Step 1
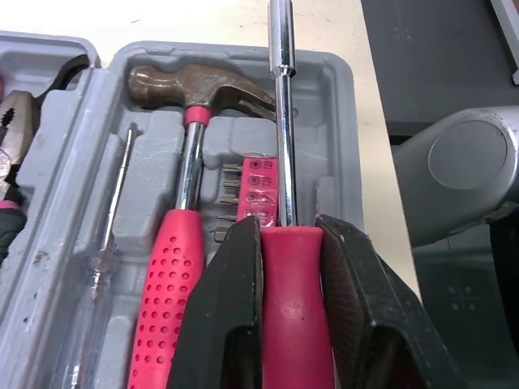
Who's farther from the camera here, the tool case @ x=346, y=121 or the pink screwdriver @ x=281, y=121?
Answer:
tool case
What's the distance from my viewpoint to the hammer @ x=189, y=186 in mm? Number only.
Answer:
136
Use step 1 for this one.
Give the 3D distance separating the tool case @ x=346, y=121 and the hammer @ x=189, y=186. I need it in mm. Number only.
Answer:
77
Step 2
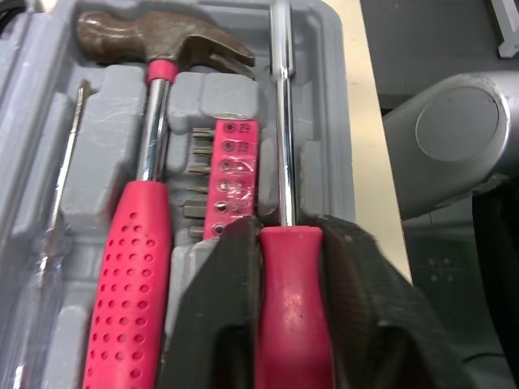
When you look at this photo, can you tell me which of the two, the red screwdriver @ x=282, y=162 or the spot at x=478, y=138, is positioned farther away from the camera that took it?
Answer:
spot at x=478, y=138
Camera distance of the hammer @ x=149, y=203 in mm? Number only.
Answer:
105
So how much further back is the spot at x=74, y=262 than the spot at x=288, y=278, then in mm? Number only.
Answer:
25
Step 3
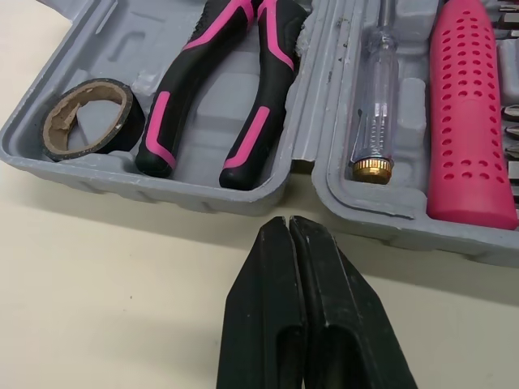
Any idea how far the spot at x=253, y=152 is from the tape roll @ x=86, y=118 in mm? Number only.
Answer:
84
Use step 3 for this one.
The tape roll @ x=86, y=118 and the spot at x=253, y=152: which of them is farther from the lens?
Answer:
tape roll @ x=86, y=118
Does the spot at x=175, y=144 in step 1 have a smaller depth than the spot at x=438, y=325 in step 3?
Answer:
no
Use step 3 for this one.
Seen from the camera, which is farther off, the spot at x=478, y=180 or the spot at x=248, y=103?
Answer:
spot at x=248, y=103
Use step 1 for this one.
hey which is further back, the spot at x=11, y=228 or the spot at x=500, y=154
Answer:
spot at x=500, y=154
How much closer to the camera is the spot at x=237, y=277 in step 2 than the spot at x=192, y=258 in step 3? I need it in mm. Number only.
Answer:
43
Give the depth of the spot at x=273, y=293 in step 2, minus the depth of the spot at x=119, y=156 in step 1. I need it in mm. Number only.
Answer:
-60
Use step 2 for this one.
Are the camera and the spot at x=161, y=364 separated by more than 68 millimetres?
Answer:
yes
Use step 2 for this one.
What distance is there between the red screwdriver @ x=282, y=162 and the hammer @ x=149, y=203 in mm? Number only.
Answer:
46
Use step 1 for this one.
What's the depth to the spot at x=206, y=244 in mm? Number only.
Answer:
131
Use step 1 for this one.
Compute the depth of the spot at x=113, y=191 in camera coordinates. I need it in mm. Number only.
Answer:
133
